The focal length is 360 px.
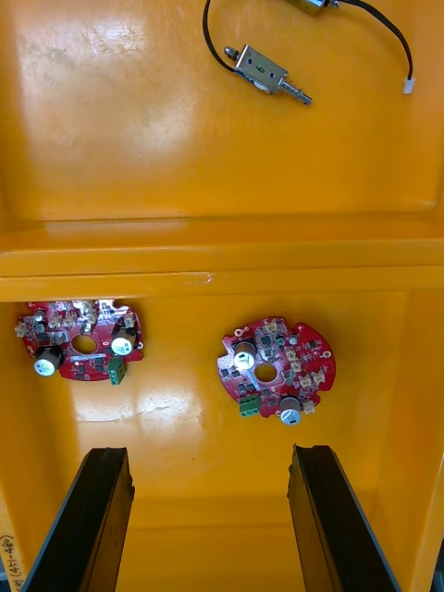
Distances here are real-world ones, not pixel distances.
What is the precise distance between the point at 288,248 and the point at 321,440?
0.211 meters

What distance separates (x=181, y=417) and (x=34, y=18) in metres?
0.301

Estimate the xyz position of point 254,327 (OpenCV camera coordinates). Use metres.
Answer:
(0.032, 0.031, 0.275)

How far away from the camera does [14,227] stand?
0.250 meters

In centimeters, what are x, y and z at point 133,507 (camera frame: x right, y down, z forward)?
(-7.8, 21.5, 35.2)

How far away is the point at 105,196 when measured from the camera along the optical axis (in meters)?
0.250

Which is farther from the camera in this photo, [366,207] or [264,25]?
[366,207]

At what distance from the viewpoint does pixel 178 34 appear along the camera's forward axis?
218 millimetres

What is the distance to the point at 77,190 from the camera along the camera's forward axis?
0.248m

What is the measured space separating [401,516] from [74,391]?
0.973ft

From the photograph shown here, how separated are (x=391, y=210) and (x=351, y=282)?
0.086 meters

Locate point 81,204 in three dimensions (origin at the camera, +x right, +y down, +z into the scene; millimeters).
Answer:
(-91, -57, 252)

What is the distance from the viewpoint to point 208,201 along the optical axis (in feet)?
0.827

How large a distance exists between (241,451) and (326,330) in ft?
0.453

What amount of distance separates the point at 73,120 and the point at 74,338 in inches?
6.07

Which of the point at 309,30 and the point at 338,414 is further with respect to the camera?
the point at 338,414

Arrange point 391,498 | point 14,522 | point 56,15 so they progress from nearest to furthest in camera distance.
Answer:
1. point 56,15
2. point 14,522
3. point 391,498

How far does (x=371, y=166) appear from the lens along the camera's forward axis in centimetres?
24.6

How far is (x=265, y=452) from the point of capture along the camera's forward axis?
0.329 metres

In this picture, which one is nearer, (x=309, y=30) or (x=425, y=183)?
(x=309, y=30)

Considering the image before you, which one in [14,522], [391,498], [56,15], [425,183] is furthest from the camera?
[391,498]

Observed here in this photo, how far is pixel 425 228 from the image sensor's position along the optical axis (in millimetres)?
222

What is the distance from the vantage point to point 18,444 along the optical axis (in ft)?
0.906
